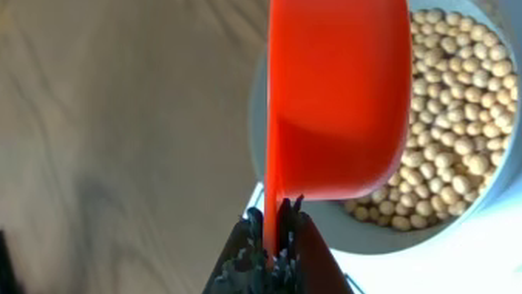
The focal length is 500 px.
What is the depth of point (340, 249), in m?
0.181
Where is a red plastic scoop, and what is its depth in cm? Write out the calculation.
Location: (342, 39)
Edges: (268, 97), (407, 101)
Span in the image = sqrt((407 - 268)^2 + (101 - 97)^2) = 139 px
Physical span ≈ 2.8 cm
Depth = focal length * physical span / span in the image = 500 * 2.8 / 139 = 10.1 cm
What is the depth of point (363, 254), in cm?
17.6
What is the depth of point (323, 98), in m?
0.095
